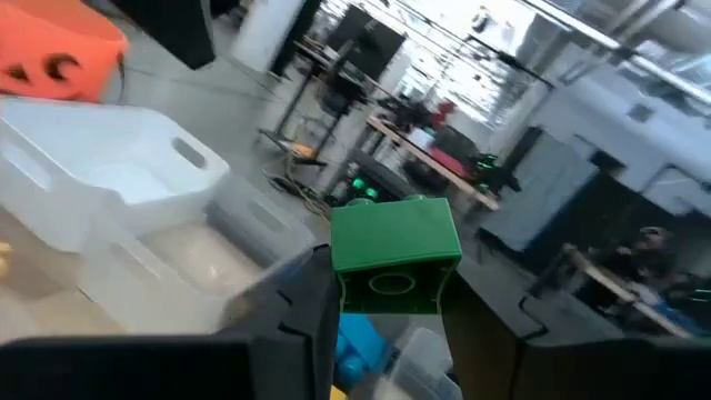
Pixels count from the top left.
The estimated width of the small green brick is 3 centimetres.
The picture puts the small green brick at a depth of 9 centimetres.
